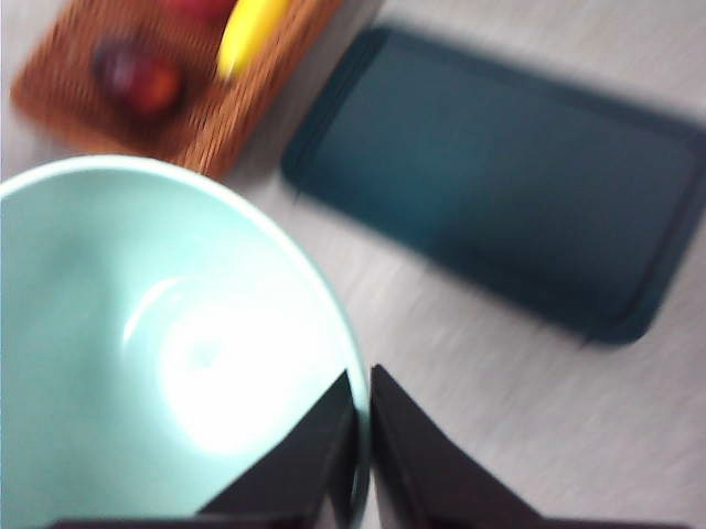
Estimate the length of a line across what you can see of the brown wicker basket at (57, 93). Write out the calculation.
Actual span: about 20.2 cm
Opposite edges: (12, 88), (280, 88)
Apparent span = 280 - 12 = 268 px
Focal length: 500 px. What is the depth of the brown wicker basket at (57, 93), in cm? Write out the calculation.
Distance from the camera = focal length * actual span / apparent span = 500 * 20.2 / 268 = 37.7 cm
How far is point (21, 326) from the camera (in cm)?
14.9
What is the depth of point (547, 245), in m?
0.312
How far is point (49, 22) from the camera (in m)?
0.478
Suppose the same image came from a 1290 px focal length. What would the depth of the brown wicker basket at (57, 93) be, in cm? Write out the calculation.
Distance from the camera = focal length * actual span / apparent span = 1290 * 20.2 / 268 = 97.2 cm
